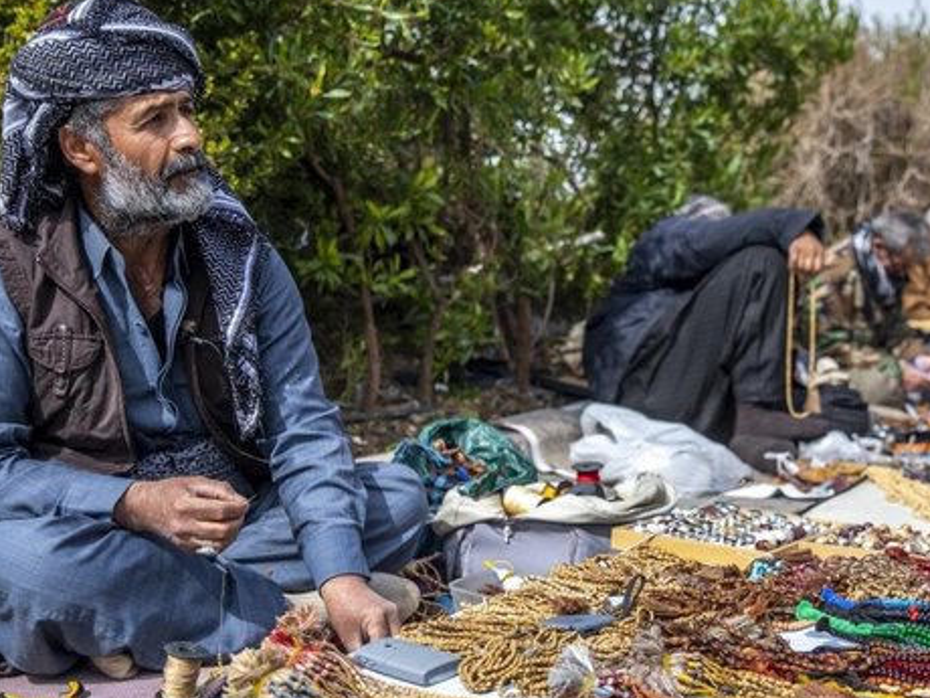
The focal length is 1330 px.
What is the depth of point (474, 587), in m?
3.963
